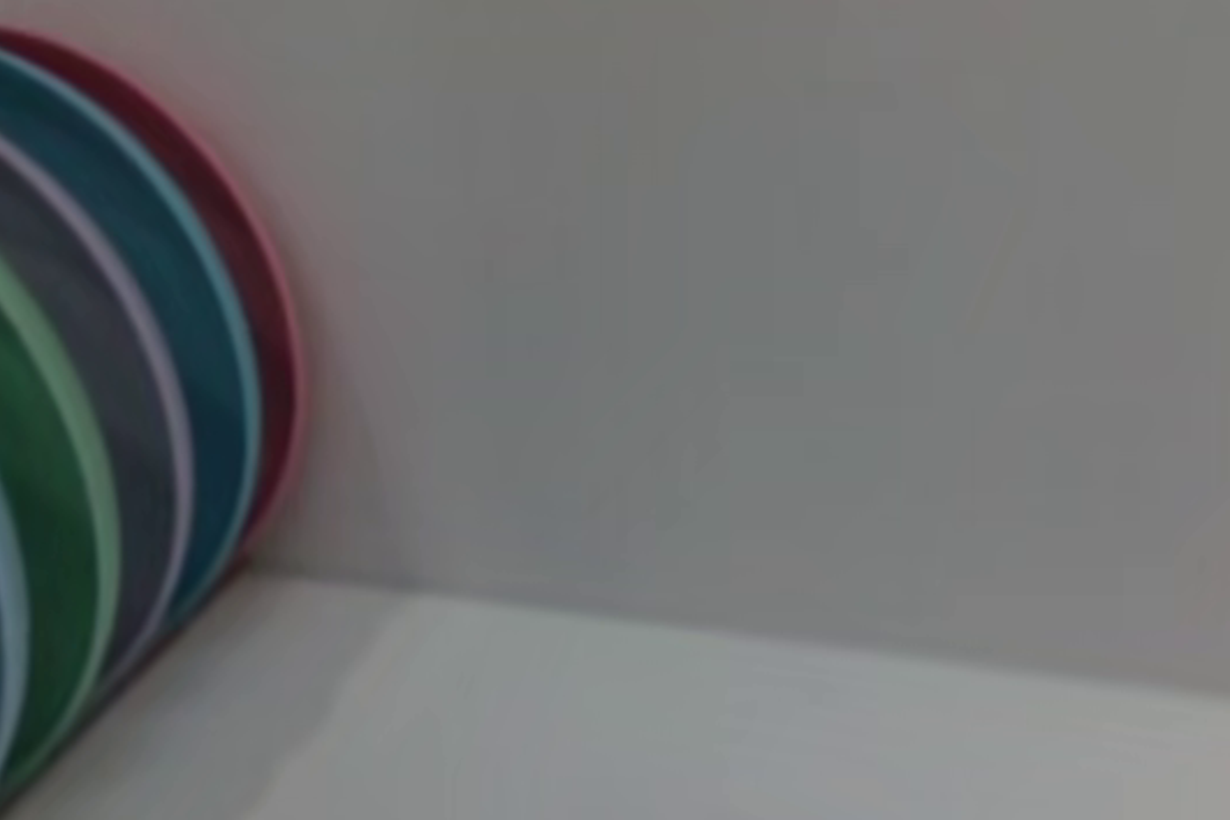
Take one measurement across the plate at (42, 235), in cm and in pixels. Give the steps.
True span: about 12.7 cm
Edge pixels: (47, 175), (166, 615)
Apparent span = sqrt((166 - 47)^2 + (615 - 175)^2) = 456 px
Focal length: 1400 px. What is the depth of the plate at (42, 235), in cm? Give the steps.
Distance from the camera = focal length * true span / apparent span = 1400 * 12.7 / 456 = 39.0 cm
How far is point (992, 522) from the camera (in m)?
0.408
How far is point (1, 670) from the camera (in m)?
0.320
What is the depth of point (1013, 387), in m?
0.389
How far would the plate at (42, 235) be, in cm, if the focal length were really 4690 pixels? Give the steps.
Distance from the camera = focal length * true span / apparent span = 4690 * 12.7 / 456 = 130.6 cm
